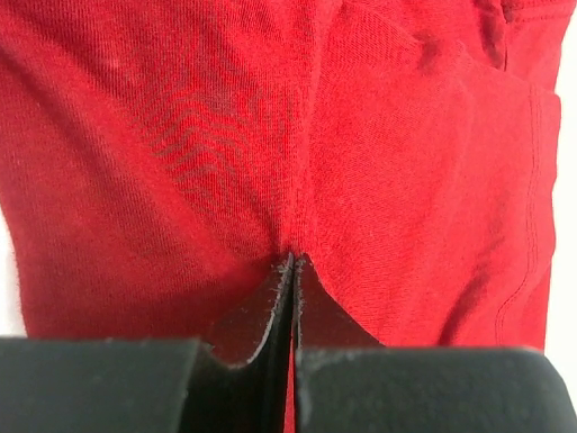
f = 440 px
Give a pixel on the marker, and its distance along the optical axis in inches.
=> no marker in this image
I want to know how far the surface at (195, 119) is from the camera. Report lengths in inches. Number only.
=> 4.8
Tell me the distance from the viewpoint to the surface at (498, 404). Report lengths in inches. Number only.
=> 1.2
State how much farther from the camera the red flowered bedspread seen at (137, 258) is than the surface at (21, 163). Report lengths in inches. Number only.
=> not visible
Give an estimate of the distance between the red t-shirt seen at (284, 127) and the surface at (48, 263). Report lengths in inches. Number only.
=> 2.9
